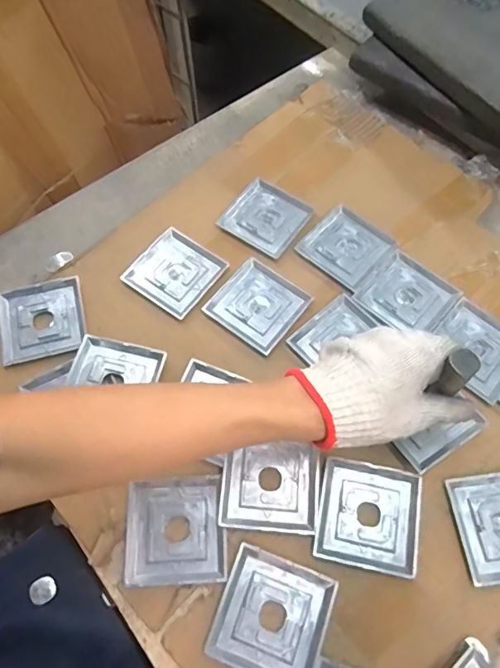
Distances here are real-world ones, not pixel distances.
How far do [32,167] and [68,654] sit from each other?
0.622 m

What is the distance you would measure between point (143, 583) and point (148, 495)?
2.92 inches

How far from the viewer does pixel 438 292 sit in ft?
1.804

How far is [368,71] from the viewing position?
646 mm

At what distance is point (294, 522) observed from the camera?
44.5cm

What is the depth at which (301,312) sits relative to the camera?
53.9 cm

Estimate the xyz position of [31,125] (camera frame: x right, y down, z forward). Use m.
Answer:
(-0.310, -0.294, 0.687)

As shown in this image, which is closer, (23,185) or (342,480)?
(342,480)

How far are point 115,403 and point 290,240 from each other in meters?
0.335

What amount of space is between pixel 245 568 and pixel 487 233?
46.6 cm

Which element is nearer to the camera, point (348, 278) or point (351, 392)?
point (351, 392)

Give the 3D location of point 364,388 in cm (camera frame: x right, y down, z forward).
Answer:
(8.8, 4.2, 37.2)

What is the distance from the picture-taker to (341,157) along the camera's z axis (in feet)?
2.089

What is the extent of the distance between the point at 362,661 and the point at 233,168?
21.42 inches

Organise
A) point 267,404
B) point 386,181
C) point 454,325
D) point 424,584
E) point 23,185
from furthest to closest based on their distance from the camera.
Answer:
point 23,185
point 386,181
point 454,325
point 424,584
point 267,404

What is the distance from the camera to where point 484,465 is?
1.536ft

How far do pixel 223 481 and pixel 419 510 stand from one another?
18.3cm

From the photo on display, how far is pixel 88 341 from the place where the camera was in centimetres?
51.7

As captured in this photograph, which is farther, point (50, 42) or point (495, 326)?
point (50, 42)

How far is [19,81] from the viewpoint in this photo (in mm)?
643

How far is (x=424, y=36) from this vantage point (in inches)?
23.73

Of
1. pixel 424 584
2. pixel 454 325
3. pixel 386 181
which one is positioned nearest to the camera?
pixel 424 584

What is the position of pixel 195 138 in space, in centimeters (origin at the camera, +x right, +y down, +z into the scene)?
(-7.3, -26.3, 65.5)
